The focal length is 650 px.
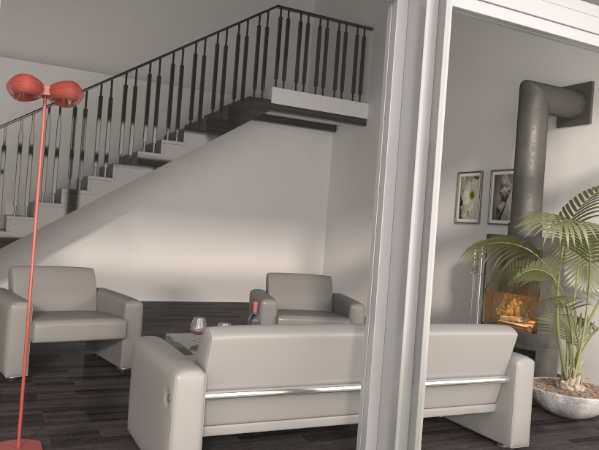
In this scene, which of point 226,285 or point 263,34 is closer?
point 226,285

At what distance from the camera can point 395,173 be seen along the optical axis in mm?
2727

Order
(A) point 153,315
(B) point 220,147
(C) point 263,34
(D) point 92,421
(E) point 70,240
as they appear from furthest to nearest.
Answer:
(C) point 263,34
(B) point 220,147
(E) point 70,240
(A) point 153,315
(D) point 92,421

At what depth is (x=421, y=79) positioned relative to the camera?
2.62m

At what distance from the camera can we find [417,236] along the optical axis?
269 centimetres

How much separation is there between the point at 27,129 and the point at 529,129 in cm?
606

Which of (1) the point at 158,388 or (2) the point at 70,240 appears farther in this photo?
(2) the point at 70,240

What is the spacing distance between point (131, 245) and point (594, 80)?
237 inches

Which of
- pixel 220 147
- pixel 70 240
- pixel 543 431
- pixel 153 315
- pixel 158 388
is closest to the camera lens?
pixel 158 388

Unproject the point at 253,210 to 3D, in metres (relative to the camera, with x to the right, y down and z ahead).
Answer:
(-0.69, -0.22, 9.61)

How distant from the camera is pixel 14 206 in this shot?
7307mm

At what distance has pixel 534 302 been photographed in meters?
5.82

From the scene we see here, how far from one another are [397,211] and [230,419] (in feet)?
4.06

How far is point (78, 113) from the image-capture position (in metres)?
8.50

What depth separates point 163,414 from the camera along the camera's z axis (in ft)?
9.26

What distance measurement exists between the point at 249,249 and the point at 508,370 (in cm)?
627

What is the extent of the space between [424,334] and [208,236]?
6913mm

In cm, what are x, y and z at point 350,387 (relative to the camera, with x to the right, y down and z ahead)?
(25, 80, 318)

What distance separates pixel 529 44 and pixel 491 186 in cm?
149

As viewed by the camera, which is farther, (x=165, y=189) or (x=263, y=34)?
(x=263, y=34)

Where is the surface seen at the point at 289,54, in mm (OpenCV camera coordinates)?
(-165, -2866, 10886)

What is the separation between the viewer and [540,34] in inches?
119

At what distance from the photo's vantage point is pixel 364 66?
371 inches
